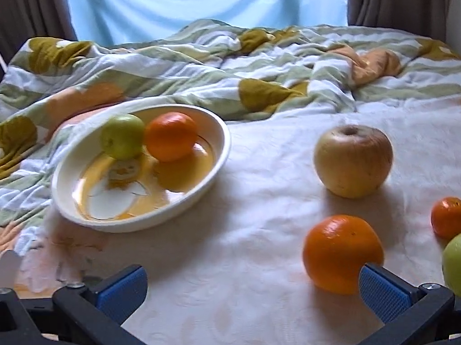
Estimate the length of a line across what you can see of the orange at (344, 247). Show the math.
Actual size ≈ 5.3 cm
Opposite edges: (314, 283), (367, 222)
Size in pixels = √((367 − 314)² + (283 − 222)²) = 81 px
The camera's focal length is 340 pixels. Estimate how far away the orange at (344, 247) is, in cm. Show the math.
Distance = focal length × actual size / size in pixels = 340 × 5.3 / 81 = 22.2 cm
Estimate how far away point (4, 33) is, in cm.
110.0
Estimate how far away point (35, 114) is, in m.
0.776
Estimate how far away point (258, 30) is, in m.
1.125
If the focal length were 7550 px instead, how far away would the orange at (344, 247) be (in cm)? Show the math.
Distance = focal length × actual size / size in pixels = 7550 × 5.3 / 81 = 494.0 cm
